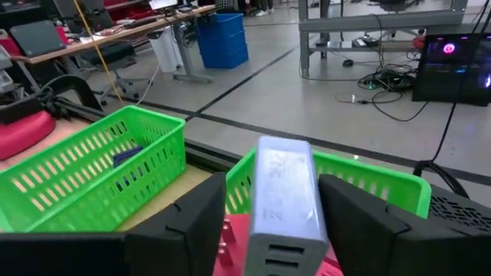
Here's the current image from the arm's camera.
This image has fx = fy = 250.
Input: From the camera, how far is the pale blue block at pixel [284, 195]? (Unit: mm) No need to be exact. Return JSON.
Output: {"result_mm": 86}
